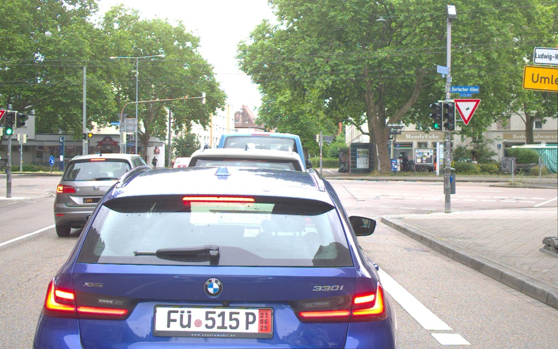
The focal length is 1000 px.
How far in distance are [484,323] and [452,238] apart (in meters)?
8.72

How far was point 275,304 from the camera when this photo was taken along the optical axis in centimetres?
428

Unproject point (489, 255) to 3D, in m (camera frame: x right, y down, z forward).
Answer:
(3.17, 1.25, 14.82)

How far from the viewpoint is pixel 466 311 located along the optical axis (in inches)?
398

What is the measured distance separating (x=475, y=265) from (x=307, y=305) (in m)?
10.6

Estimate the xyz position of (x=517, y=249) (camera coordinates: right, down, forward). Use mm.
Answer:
(3795, 1229, 15699)

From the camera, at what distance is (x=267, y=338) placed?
4.36 meters

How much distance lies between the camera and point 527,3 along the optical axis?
71.0 m

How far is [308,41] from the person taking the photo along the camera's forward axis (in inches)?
2701

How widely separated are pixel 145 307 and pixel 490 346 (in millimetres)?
4627

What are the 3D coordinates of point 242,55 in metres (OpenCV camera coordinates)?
(-2.57, -8.54, 74.55)

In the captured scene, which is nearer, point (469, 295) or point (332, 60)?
point (469, 295)

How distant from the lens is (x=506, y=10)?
6804cm

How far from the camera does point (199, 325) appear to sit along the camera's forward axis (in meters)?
4.33

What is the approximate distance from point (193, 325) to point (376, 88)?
72.3 m

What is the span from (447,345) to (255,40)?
6672 centimetres

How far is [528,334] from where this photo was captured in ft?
29.1

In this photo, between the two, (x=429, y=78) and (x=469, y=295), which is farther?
(x=429, y=78)

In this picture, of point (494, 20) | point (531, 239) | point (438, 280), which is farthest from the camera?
point (494, 20)

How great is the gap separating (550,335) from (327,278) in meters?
5.01

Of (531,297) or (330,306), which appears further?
(531,297)

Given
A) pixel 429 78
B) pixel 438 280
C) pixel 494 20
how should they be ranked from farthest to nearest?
pixel 429 78
pixel 494 20
pixel 438 280

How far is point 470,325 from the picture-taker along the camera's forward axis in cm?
917
